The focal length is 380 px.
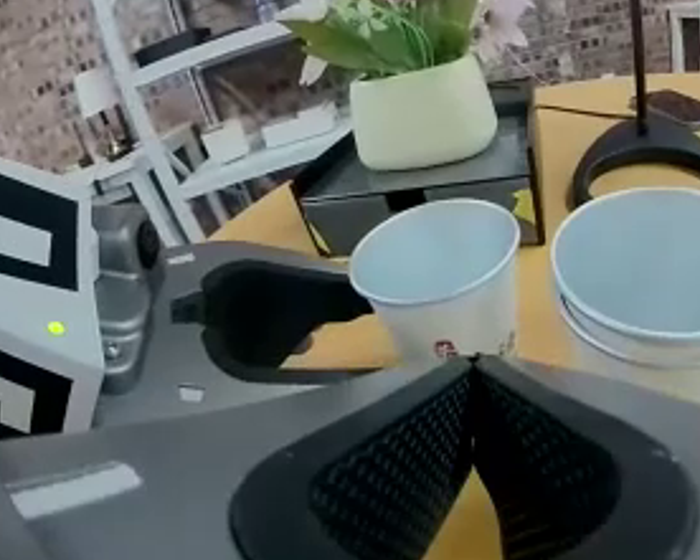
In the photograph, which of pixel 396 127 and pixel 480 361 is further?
pixel 396 127

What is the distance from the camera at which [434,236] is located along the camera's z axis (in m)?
0.188

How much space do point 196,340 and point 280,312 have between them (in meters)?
0.064

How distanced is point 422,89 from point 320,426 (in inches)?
9.55

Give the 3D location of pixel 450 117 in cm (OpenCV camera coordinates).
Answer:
(7.1, -11.9, 25.8)

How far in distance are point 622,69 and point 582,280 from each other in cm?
221.9

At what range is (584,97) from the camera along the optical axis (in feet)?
1.538

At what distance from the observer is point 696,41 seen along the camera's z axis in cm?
128.1

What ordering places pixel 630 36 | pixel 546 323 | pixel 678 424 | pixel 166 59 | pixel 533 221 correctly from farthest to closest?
pixel 630 36
pixel 166 59
pixel 533 221
pixel 546 323
pixel 678 424

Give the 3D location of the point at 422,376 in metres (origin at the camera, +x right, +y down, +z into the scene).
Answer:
(0.018, 0.026, 0.102)

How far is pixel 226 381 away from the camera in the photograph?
0.138m

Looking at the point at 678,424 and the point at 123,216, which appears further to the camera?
the point at 123,216

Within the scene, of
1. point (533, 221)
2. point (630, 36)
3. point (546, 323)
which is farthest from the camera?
point (630, 36)

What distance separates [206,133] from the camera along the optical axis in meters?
1.347

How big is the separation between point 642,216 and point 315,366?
0.211 meters

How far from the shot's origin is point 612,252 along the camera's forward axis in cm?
12.3

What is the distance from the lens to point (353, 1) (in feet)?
0.701

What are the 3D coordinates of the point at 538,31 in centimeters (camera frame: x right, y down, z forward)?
(87.4, -119.8, 142.4)

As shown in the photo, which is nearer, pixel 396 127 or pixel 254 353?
pixel 254 353

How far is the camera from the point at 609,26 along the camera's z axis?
135.1cm

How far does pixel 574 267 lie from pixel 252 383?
119mm

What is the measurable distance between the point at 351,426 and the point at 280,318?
0.131m

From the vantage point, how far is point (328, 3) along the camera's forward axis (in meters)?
0.214
